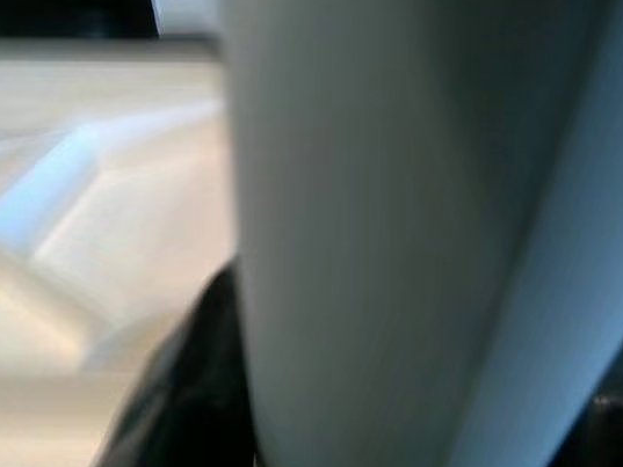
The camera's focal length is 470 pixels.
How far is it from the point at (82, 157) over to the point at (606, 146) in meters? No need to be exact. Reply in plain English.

I get 0.27 m.

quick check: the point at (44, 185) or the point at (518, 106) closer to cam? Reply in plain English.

The point at (518, 106) is closest.

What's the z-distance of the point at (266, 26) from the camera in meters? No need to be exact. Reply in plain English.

It's about 0.06 m away.

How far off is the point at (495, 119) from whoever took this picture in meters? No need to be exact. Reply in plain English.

Approximately 0.05 m.

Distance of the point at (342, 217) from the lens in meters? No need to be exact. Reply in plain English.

I'd estimate 0.05 m.

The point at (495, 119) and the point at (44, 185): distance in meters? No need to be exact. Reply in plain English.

roughly 0.25 m

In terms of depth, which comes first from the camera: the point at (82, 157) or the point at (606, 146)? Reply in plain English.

Going with the point at (606, 146).

